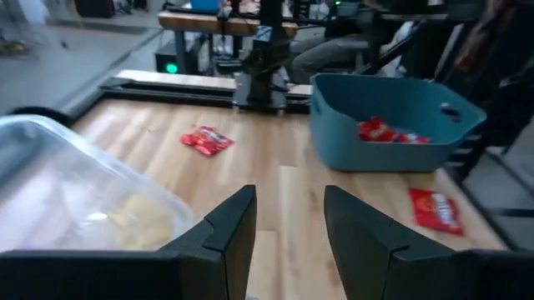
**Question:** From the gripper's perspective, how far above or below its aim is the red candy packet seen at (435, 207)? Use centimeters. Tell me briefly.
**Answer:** The red candy packet seen at (435, 207) is 17.0 cm down.

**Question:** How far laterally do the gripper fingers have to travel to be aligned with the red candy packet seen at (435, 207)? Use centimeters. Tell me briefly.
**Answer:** It's 25.0 cm to the right.

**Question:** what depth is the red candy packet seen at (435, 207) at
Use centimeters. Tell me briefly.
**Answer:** It's 42.1 cm away.

